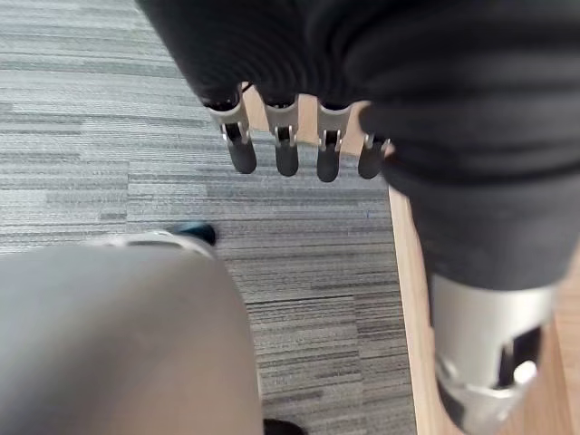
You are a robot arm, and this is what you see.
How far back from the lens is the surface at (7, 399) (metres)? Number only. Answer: 0.074
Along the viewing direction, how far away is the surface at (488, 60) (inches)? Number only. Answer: 1.4
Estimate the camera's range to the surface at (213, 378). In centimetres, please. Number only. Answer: 12.5
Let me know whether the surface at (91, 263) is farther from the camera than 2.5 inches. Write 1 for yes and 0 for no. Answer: 1
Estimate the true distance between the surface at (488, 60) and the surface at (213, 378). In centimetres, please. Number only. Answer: 13.7
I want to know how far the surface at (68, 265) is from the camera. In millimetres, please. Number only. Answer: 125
